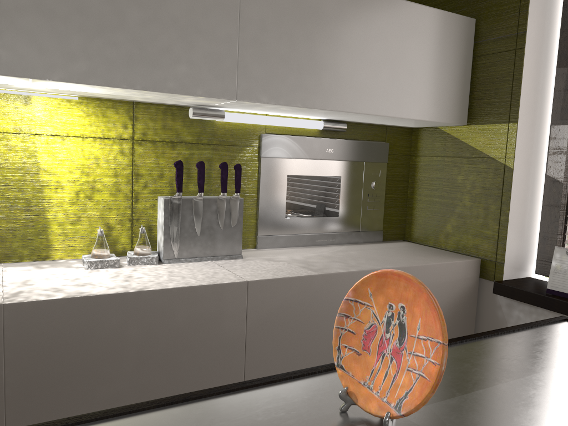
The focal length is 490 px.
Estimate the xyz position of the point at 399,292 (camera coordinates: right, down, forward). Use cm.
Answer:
(15, 10, 62)

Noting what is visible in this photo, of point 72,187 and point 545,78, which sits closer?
point 72,187

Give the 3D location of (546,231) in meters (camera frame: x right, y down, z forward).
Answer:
(1.04, 0.07, 1.96)

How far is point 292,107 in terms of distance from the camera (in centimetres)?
166

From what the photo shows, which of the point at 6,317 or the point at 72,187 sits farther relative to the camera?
the point at 72,187

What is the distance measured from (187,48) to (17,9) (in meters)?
0.44

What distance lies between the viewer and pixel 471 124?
2068 mm

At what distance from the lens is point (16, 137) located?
1.54m

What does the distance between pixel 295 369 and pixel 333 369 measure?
883 mm

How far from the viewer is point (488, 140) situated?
1.99m

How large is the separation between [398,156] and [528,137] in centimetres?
59

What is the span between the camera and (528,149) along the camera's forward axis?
193 cm

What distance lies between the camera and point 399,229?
240cm

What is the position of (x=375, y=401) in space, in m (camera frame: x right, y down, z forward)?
(0.11, 0.24, 0.61)

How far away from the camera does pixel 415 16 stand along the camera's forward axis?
6.10ft

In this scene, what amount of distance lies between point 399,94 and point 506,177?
0.54 m

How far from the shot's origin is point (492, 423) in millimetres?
636

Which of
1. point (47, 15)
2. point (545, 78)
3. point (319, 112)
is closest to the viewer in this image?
point (47, 15)

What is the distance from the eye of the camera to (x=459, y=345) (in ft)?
2.98

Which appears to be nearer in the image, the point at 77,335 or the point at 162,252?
the point at 77,335

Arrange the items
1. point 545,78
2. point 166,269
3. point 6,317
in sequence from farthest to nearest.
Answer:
point 545,78
point 166,269
point 6,317

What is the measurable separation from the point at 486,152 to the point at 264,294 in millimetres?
1125

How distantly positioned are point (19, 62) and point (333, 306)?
1.16m
